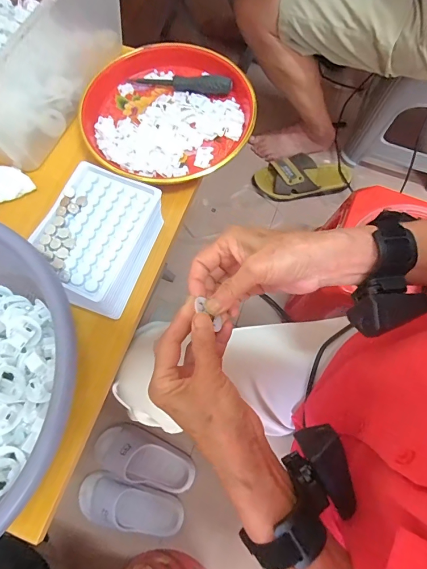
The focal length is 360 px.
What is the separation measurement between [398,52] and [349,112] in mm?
483

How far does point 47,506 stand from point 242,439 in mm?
235

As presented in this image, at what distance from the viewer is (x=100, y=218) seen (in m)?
0.363

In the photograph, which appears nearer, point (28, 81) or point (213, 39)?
point (28, 81)

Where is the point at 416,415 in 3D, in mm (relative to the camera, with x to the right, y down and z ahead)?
(143, 92, 251)

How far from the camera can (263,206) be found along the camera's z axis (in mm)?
1007

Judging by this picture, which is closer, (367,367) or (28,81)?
(367,367)

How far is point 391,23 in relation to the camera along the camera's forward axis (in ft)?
2.126

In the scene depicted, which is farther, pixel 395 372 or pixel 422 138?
pixel 422 138

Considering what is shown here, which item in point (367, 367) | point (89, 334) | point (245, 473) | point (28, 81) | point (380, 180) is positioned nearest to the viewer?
point (245, 473)

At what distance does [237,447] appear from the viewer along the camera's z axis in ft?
0.793

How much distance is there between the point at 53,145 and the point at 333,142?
2.690 feet

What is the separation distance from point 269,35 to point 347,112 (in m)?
0.550

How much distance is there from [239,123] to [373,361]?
33.7 centimetres

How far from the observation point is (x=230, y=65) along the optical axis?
1.584ft

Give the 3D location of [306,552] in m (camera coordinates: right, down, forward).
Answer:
(0.063, 0.180, 0.240)

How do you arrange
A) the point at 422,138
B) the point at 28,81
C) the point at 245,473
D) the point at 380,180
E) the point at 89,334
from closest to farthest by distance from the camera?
the point at 245,473
the point at 89,334
the point at 28,81
the point at 422,138
the point at 380,180

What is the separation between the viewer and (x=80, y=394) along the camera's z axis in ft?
1.275

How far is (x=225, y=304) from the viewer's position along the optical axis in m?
0.301

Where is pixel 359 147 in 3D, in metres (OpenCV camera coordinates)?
(0.429, -0.403, 1.052)

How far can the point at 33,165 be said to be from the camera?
0.455 meters

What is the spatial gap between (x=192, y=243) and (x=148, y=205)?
1.993 feet

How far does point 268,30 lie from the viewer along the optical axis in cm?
71.3
